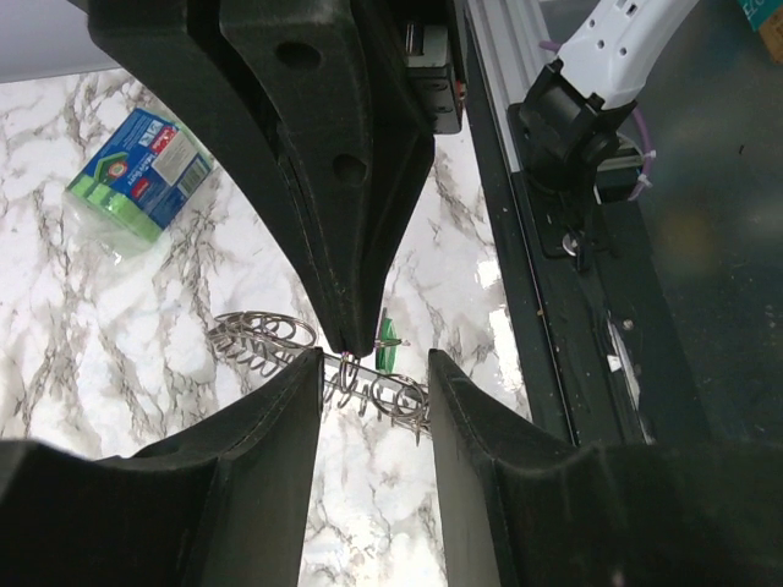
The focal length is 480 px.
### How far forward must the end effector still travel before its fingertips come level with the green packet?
32.4 cm.

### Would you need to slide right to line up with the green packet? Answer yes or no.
No.

